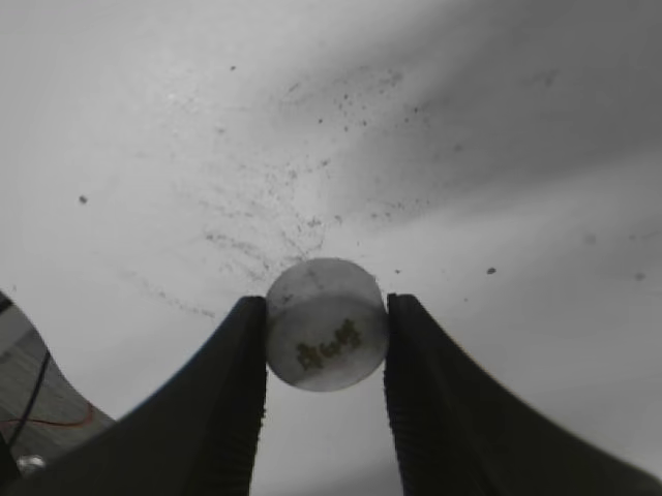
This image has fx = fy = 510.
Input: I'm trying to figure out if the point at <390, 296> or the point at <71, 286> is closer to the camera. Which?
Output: the point at <390, 296>
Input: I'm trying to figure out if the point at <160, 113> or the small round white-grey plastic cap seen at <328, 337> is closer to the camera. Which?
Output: the small round white-grey plastic cap seen at <328, 337>
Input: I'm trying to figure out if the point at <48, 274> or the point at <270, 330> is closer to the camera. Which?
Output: the point at <270, 330>
